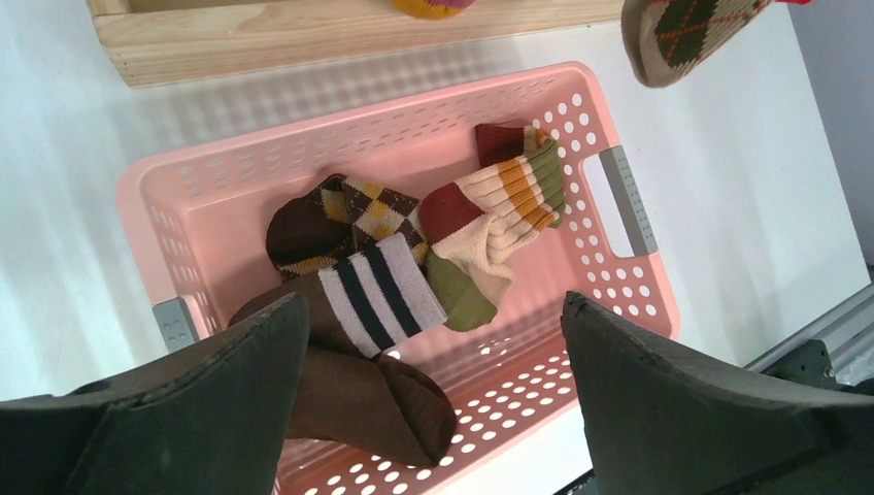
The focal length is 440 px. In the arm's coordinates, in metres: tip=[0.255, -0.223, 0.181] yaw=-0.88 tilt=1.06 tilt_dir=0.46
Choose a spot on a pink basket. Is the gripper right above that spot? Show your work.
Pink basket: at (204, 193)
Where the gripper would land: (351, 306)
Error right in the image ~ -0.089 m
Error up in the image ~ 0.068 m
Image right, in the arm's axes = (cos(yaw), sin(yaw)) = (cos(-0.88), sin(-0.88)) = (0.637, -0.771)
Image up, in the arm's axes = (-sin(yaw), cos(yaw)) = (0.771, 0.637)
Move = error right * image right + error up * image up = -0.089 * (0.637, -0.771) + 0.068 * (0.771, 0.637) = (-0.004, 0.112) m
Goal = tip + move = (0.255, -0.223) + (-0.004, 0.112) = (0.251, -0.111) m
Distance to move = sqrt((-0.004)**2 + 0.112**2) = 0.112 m
Lined up (within 0.02 m)? 0.112 >= 0.02, so no
